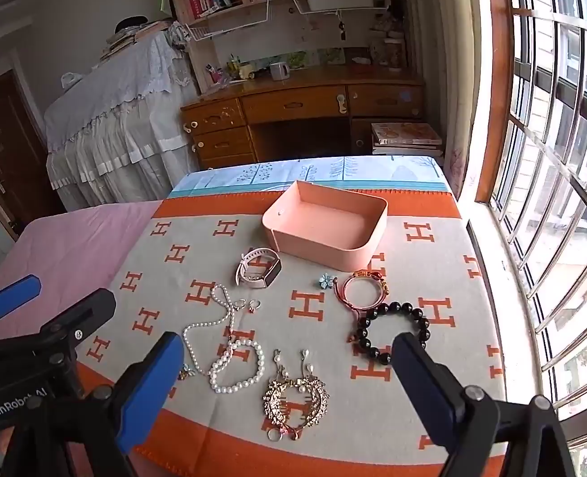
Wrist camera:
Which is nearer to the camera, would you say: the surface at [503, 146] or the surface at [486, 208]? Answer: It looks like the surface at [503, 146] is nearer.
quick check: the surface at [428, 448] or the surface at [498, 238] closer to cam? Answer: The surface at [428, 448] is closest.
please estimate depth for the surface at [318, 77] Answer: Around 113.9 centimeters.
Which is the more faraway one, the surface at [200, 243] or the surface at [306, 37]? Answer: The farther one is the surface at [306, 37].
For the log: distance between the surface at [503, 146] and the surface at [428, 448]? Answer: Roughly 99.6 centimeters in a straight line.
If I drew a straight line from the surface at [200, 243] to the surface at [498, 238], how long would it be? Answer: It comes to 97.6 centimeters.
